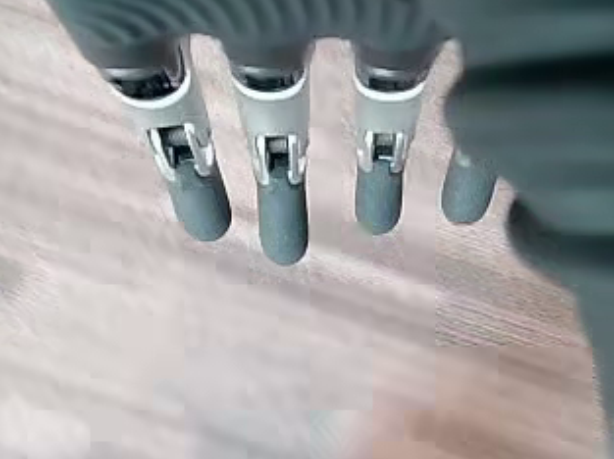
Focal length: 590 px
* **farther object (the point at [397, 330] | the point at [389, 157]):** the point at [397, 330]
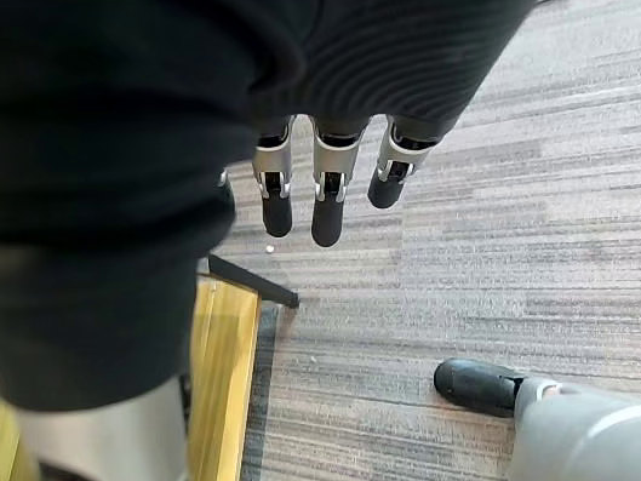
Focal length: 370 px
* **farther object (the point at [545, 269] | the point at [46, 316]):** the point at [545, 269]
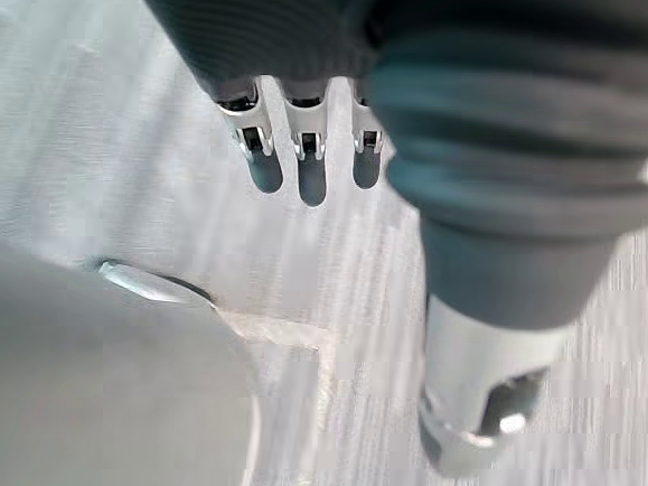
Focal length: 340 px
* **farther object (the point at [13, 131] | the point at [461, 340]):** the point at [13, 131]
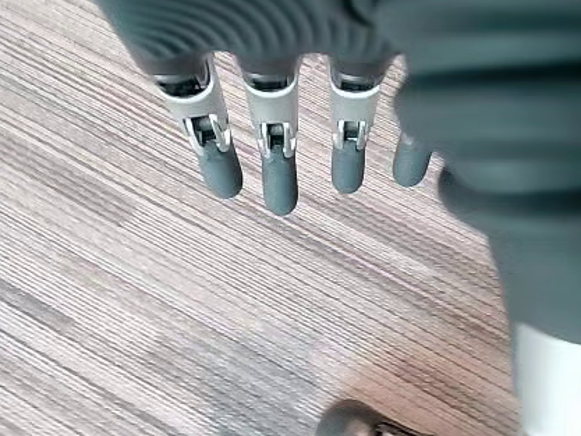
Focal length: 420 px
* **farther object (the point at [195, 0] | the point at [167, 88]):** the point at [167, 88]
